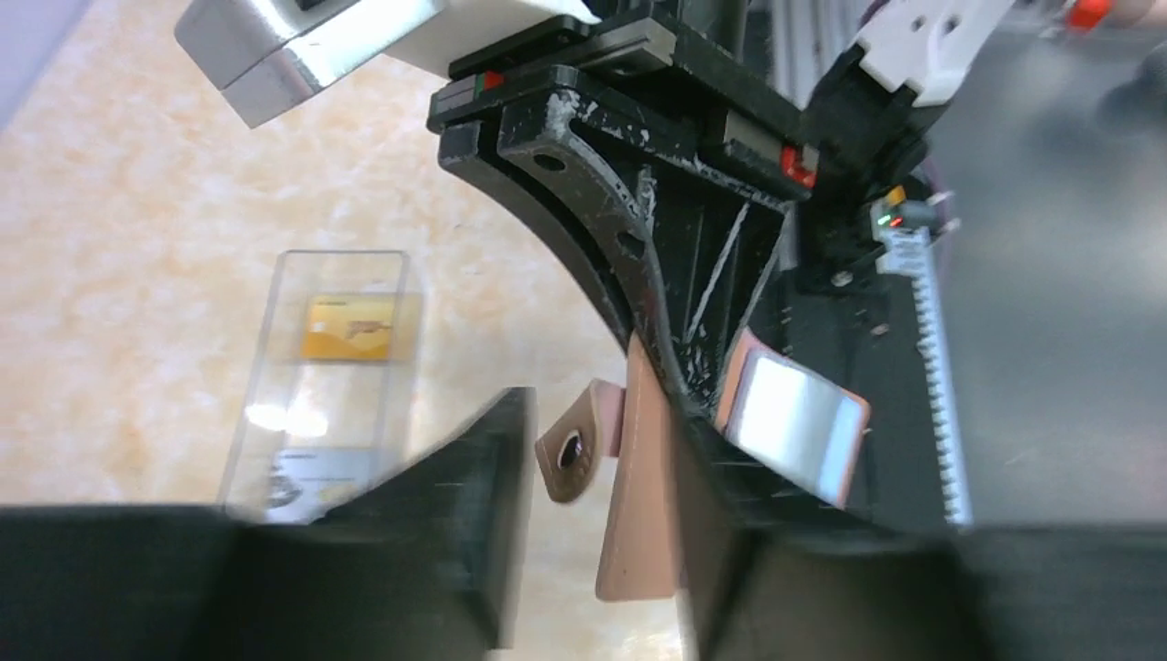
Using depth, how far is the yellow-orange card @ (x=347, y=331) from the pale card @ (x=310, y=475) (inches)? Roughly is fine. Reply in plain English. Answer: Measured in 3D, the distance from the yellow-orange card @ (x=347, y=331) to the pale card @ (x=310, y=475) is 5 in.
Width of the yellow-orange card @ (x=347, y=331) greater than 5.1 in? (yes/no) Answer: no
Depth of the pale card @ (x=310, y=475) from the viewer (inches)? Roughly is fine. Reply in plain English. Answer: From the lens, the pale card @ (x=310, y=475) is about 17 in away.
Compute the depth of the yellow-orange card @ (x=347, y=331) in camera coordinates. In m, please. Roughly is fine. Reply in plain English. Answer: The yellow-orange card @ (x=347, y=331) lies at roughly 0.48 m from the camera.
